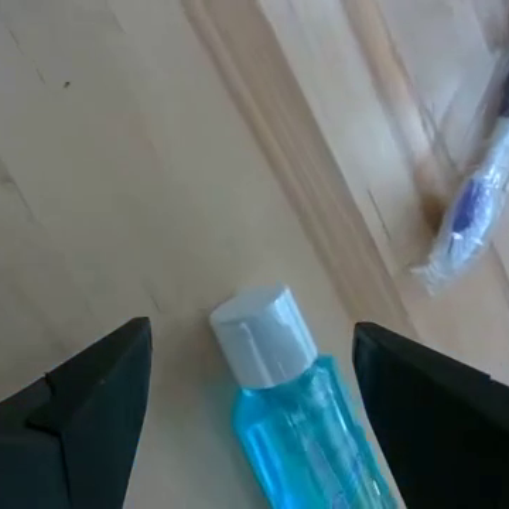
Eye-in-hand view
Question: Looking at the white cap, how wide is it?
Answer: 2.2 cm.

